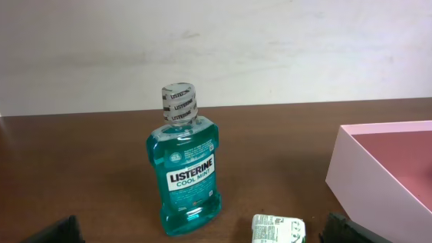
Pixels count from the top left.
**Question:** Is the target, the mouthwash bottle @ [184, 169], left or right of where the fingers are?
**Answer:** left

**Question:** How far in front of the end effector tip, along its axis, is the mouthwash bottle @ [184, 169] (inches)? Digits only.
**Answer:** 5.5

